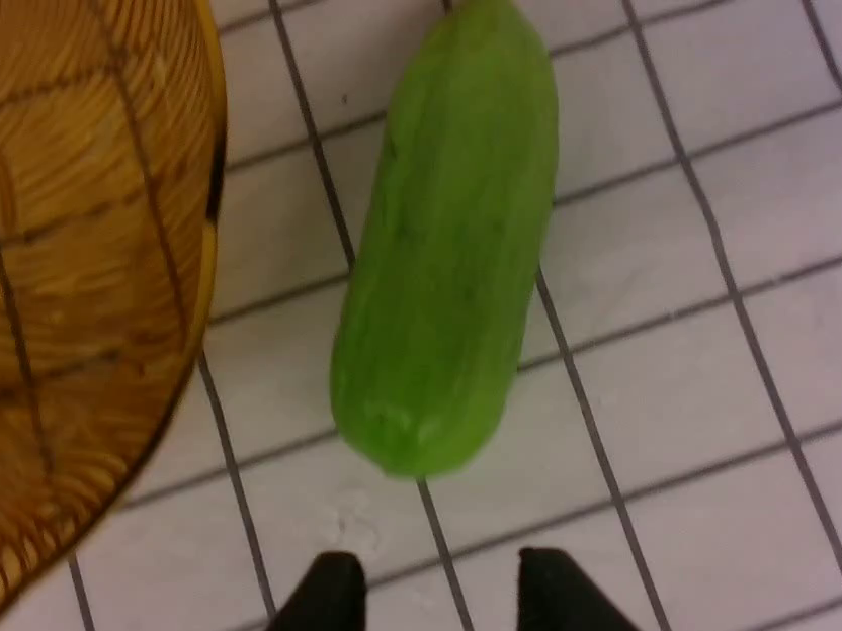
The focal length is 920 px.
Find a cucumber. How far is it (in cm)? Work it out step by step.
Position in the image: (443, 276)
Opposite edges: (368, 218), (538, 258)
Size in pixels = √((538 - 368)² + (258 - 218)²) = 175 px
Physical size ≈ 4.3 cm
Distance from the camera = focal length × physical size / size in pixels = 920 × 4.3 / 175 = 22.6 cm
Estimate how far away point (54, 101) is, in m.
0.271
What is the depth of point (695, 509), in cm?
24.4
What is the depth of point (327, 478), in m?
0.250
